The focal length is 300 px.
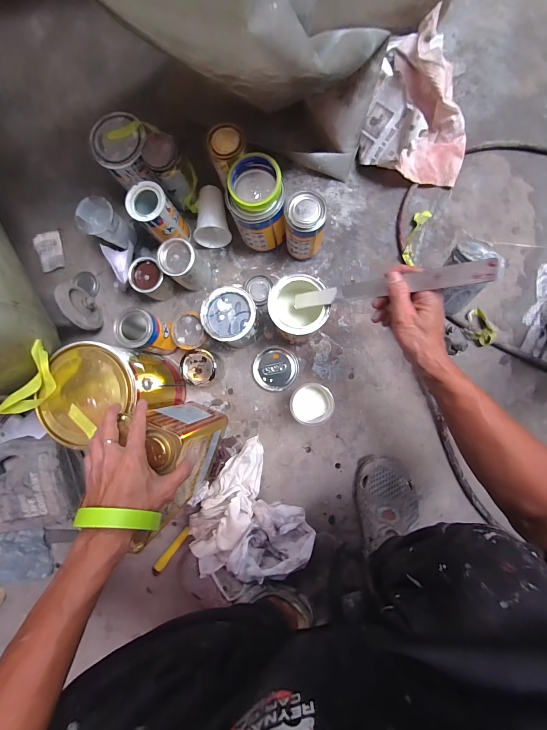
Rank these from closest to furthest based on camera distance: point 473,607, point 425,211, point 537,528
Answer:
point 473,607, point 537,528, point 425,211

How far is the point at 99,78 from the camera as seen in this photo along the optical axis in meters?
0.716

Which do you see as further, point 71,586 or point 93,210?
point 93,210

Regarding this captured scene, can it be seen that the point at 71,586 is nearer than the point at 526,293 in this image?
Yes

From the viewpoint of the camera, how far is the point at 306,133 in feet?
2.154

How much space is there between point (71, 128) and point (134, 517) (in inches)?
34.13

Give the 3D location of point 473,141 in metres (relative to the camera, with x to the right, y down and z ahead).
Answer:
(0.427, -0.479, 0.641)

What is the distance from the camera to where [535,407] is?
596 mm

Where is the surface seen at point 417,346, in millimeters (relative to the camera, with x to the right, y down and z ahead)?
(182, -23, 378)

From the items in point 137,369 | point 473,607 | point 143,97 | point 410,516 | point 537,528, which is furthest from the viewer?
point 143,97

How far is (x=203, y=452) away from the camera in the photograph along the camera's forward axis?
1.685 ft

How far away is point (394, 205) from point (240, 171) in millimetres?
342

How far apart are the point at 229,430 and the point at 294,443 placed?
0.143m

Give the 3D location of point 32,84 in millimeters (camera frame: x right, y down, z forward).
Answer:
(-585, -680, 725)

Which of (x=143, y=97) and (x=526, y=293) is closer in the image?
(x=526, y=293)

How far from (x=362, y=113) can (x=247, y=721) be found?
83.0 centimetres

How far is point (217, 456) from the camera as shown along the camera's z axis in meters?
0.651

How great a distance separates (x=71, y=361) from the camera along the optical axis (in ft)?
1.561

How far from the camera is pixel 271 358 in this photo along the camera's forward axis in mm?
645

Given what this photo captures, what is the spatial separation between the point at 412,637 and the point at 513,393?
0.548 m

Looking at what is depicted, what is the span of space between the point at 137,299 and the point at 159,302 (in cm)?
5.1

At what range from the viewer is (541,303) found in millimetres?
601

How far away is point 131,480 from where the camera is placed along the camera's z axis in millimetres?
348
